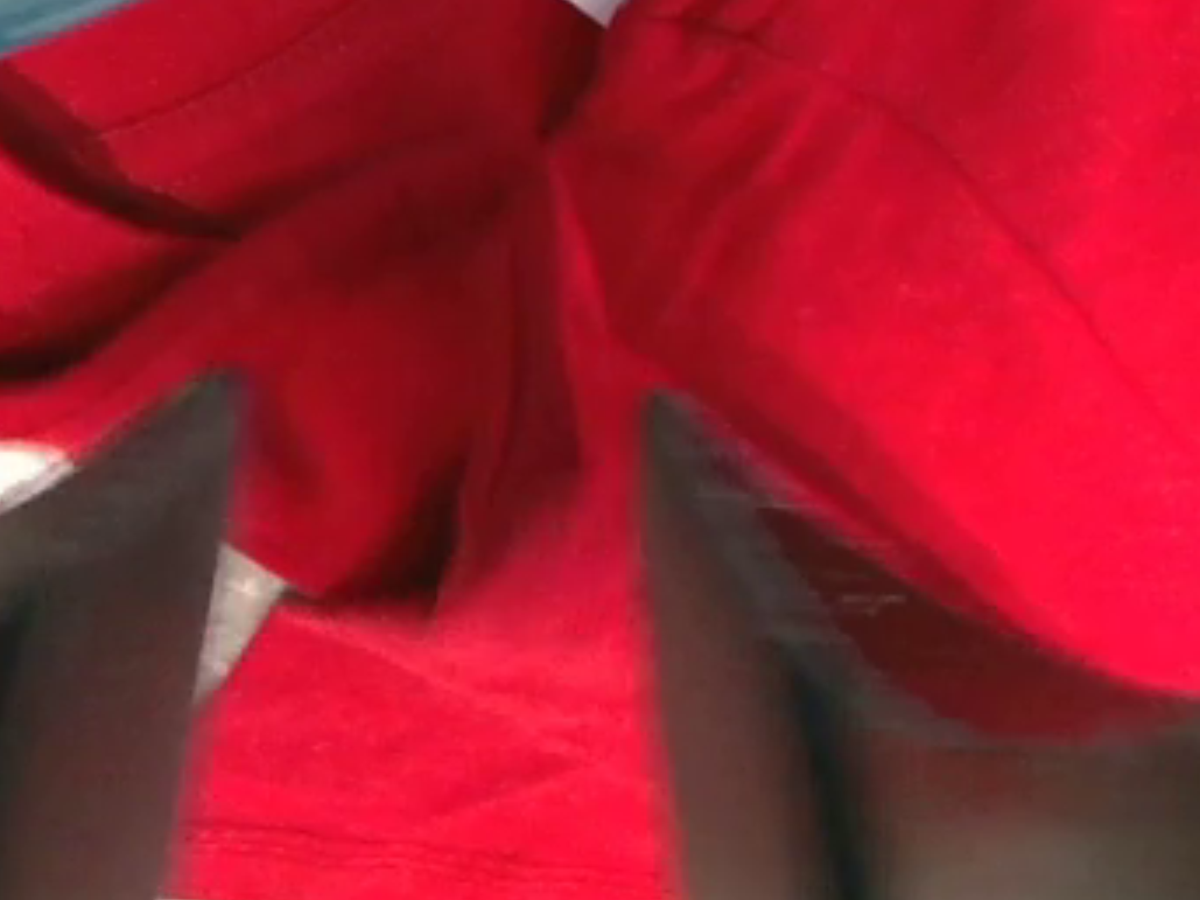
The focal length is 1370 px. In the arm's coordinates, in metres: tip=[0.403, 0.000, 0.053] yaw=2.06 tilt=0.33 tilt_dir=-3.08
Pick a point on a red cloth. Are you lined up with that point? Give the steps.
Red cloth: at (1089, 145)
Where the gripper would land: (409, 247)
Gap right in the image ≈ 0.092 m
Gap up in the image ≈ 0.007 m
Image right, in the arm's axes = (cos(yaw), sin(yaw)) = (cos(2.06), sin(2.06)) = (-0.470, 0.883)
Image up, in the arm's axes = (-sin(yaw), cos(yaw)) = (-0.883, -0.470)
Move = gap right * image right + gap up * image up = 0.092 * (-0.470, 0.883) + 0.007 * (-0.883, -0.470) = (-0.049, 0.078) m
Goal = tip + move = (0.403, 0.000) + (-0.049, 0.078) = (0.354, 0.078) m
Distance to move = sqrt((-0.049)^2 + 0.078^2) = 0.092 m
Lined up (within 0.02 m)? 0.092 >= 0.02, so no
